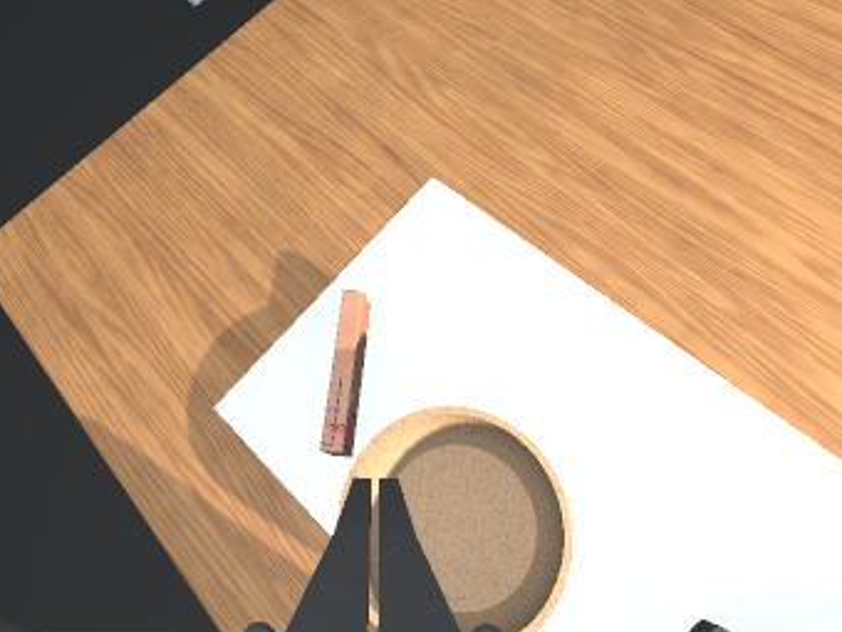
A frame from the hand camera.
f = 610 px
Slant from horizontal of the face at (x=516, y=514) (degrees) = 0
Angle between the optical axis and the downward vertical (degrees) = 19
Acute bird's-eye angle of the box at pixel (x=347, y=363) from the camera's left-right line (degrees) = 85
